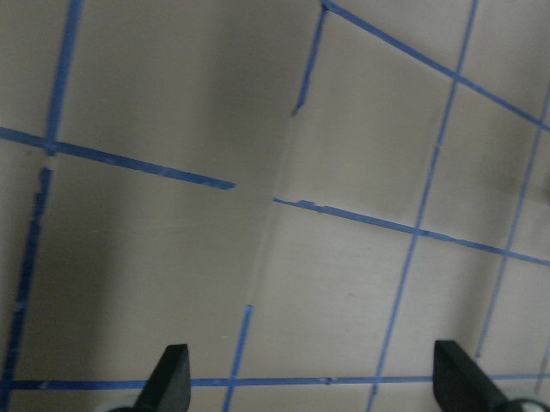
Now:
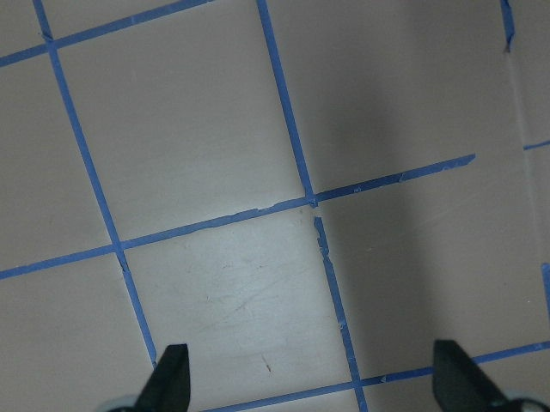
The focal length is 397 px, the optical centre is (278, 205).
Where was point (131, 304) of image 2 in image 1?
hidden
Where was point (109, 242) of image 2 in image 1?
hidden
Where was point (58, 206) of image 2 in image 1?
out of view
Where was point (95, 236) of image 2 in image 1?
hidden
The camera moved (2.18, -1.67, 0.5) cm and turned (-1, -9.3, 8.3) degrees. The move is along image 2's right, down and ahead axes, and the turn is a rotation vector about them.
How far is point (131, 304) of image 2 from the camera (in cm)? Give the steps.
Same point in image 1: hidden, so can't triangulate
Depth by eye: about 49.6 cm
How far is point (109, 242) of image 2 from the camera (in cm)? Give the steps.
Same point in image 1: hidden, so can't triangulate
Depth by eye: about 48.3 cm
